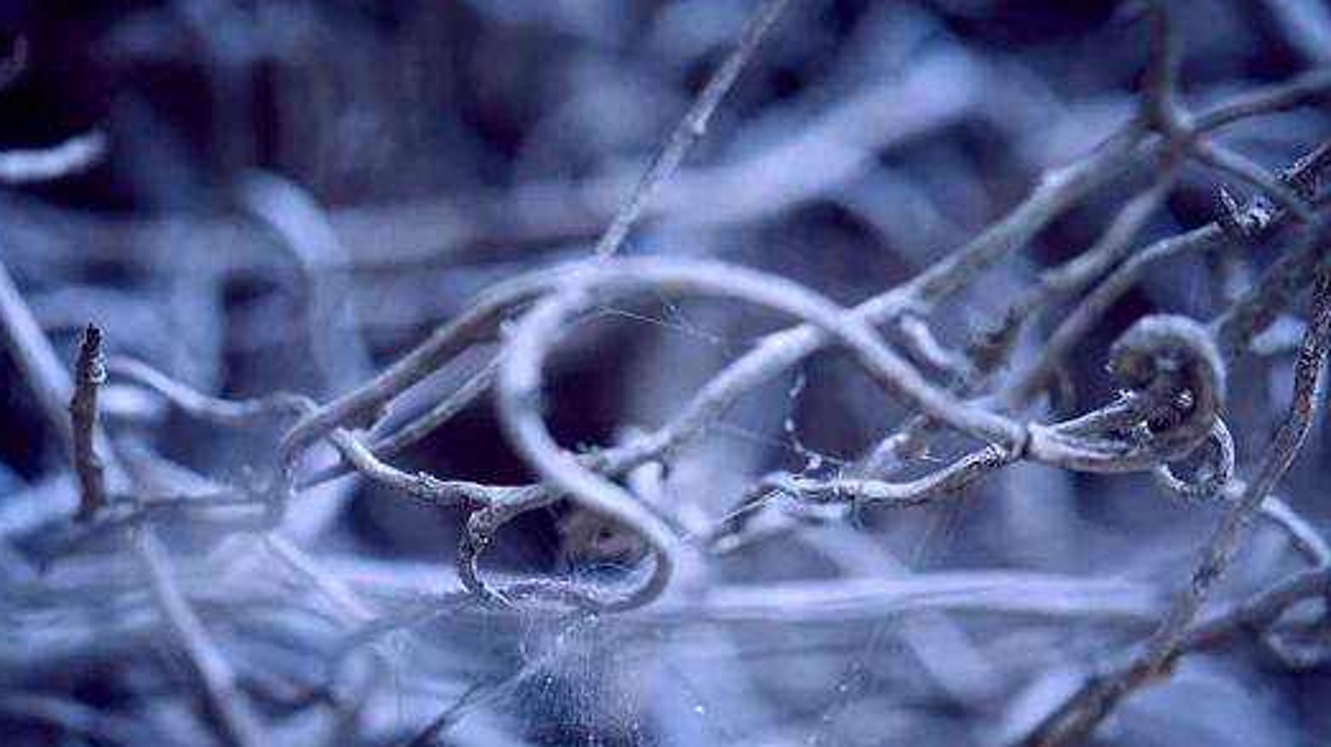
### What's the spatial distance between the looped branch near [564, 462] and the knot on branch near [1171, 381] in millimeters? Number only.
59

### The surface at [582, 641] further away than the knot on branch near [1171, 381]?
Yes.

### quick check: the looped branch near [564, 462] or the surface at [572, 651] closer to cam?
looped branch near [564, 462]

